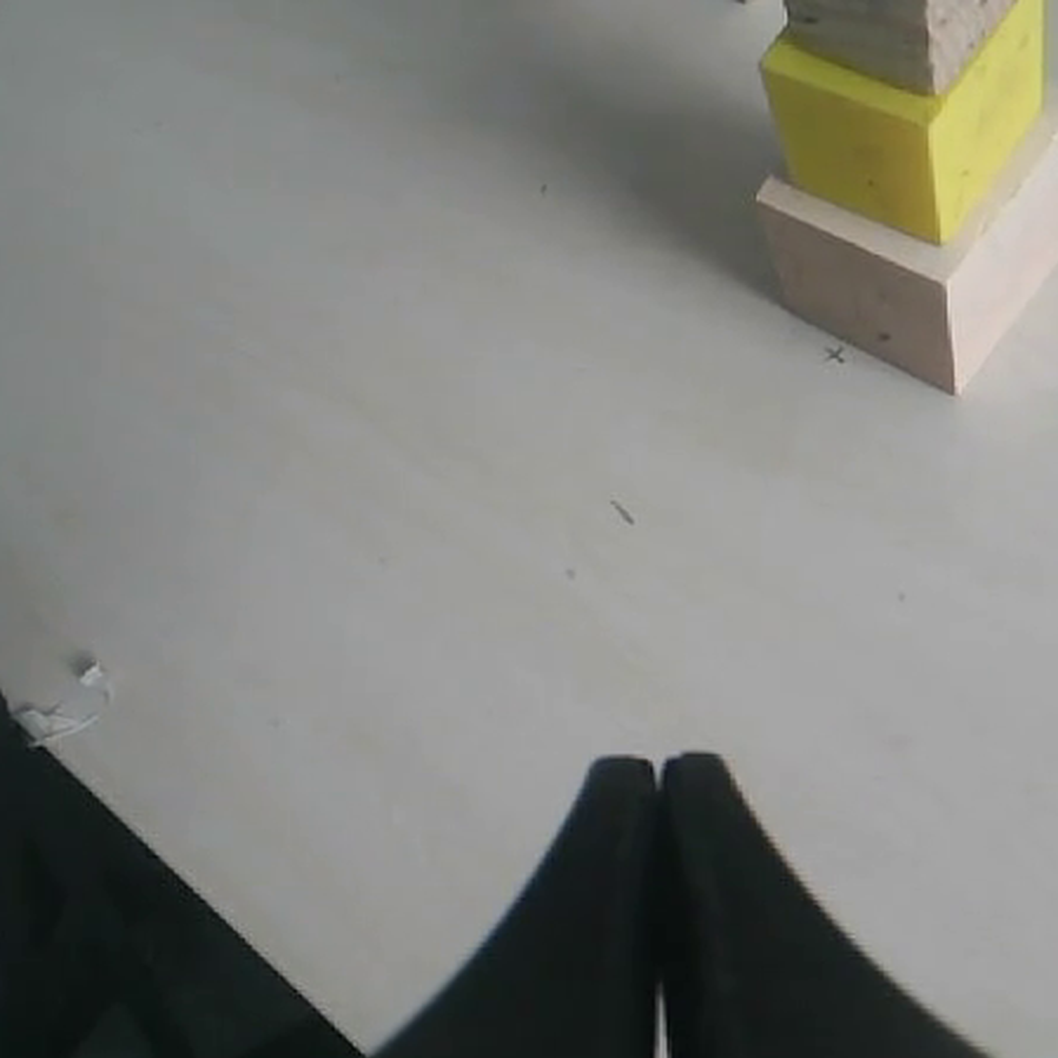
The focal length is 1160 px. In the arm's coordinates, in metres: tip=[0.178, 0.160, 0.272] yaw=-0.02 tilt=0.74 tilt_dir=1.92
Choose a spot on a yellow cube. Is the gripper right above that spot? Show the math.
Yellow cube: pixel (908, 159)
Where the gripper would land: (908, 899)
Offset right in the image ≈ 0.021 m
Offset up in the image ≈ 0.210 m
Image right, in the arm's axes = (cos(yaw), sin(yaw)) = (cos(-0.02), sin(-0.02)) = (1.000, -0.020)
Image up, in the arm's axes = (-sin(yaw), cos(yaw)) = (0.020, 1.000)
Move = offset right × image right + offset up × image up = 0.021 × (1.000, -0.020) + 0.210 × (0.020, 1.000) = (0.025, 0.210) m
Target = tip + move = (0.178, 0.160) + (0.025, 0.210) = (0.203, 0.370) m
Length of the move = √(0.025² + 0.210²) = 0.211 m
Lined up (within 0.02 m)? 0.211 ≥ 0.02, so no
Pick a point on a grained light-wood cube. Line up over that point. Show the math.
Grained light-wood cube: pixel (927, 307)
Where the gripper would land: (908, 899)
Offset right in the image ≈ 0.021 m
Offset up in the image ≈ 0.193 m
Image right, in the arm's axes = (cos(yaw), sin(yaw)) = (cos(-0.02), sin(-0.02)) = (1.000, -0.020)
Image up, in the arm's axes = (-sin(yaw), cos(yaw)) = (0.020, 1.000)
Move = offset right × image right + offset up × image up = 0.021 × (1.000, -0.020) + 0.193 × (0.020, 1.000) = (0.025, 0.193) m
Target = tip + move = (0.178, 0.160) + (0.025, 0.193) = (0.203, 0.353) m
Length of the move = √(0.025² + 0.193²) = 0.195 m
Lined up before moving (within 0.02 m)? 0.195 ≥ 0.02, so no
